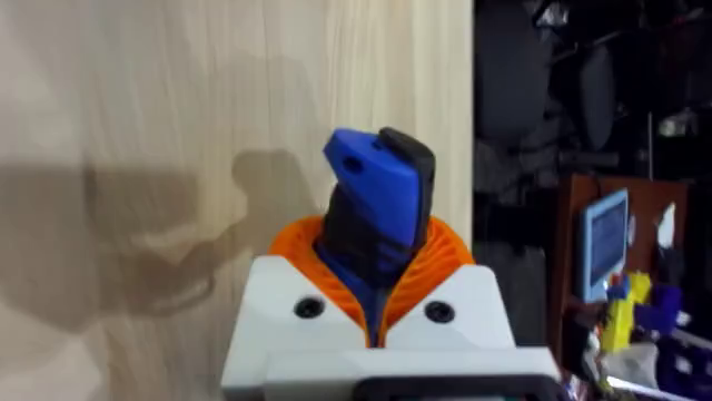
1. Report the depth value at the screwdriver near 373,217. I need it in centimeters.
15.6
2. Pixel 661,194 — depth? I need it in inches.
50.4
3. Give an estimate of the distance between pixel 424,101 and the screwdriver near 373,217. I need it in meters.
0.204
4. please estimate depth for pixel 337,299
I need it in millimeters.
143
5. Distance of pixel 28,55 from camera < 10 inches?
yes
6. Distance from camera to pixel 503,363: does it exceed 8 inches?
no
